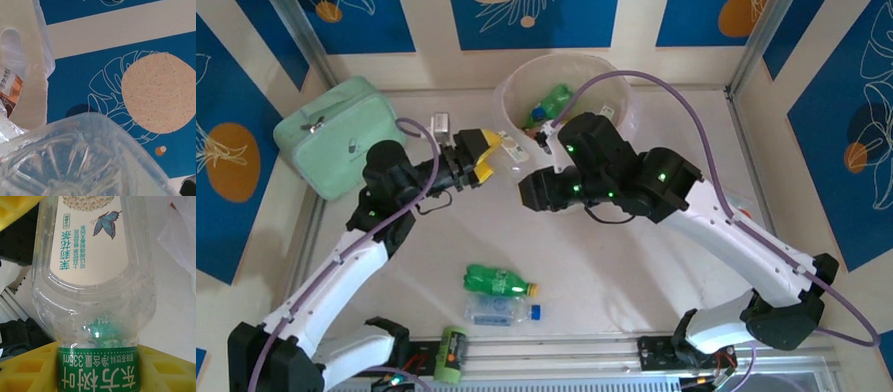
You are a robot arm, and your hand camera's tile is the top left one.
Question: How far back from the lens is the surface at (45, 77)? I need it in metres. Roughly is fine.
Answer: 0.33 metres, roughly.

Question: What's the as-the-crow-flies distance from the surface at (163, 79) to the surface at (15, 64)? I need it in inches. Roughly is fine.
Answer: Around 22 inches.

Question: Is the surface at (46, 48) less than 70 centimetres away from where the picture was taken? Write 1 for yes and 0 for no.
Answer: 1

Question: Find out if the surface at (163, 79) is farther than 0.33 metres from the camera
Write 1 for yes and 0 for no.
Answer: 1

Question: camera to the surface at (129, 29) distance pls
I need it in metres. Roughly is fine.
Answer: It's 0.81 metres away.

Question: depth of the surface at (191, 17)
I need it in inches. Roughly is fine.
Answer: 32 inches or so.

